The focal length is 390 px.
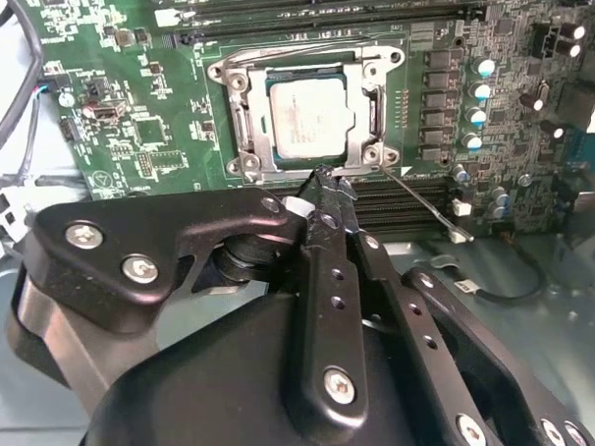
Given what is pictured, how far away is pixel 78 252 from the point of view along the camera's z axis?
0.216 feet

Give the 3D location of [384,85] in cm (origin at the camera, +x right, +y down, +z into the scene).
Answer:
(4.5, -7.2, 20.2)

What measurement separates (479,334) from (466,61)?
15.4 cm

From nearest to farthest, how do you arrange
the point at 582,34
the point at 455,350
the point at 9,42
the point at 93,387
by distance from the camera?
the point at 93,387, the point at 455,350, the point at 582,34, the point at 9,42

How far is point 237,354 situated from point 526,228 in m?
0.247

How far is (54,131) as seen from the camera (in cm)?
24.0

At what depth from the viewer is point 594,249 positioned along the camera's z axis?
0.196m

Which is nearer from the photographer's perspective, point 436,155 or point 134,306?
point 134,306

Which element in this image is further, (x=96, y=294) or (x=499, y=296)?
(x=499, y=296)

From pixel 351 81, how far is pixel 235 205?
0.126 m

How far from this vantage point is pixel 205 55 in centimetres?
20.1

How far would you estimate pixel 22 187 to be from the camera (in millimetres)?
264

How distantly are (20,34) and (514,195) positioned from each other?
0.301m

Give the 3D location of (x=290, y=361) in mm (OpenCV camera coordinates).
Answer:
(-1, 24, 69)

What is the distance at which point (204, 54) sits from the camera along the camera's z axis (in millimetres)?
200

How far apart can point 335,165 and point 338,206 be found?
0.097 meters

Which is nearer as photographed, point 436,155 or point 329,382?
point 329,382

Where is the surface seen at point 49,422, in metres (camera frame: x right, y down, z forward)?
(-0.112, 0.090, 0.175)

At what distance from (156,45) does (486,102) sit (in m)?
0.178

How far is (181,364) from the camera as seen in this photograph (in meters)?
0.061

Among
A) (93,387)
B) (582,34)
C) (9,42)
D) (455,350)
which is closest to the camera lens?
(93,387)

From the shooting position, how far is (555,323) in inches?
7.81

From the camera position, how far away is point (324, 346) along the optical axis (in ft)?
0.224
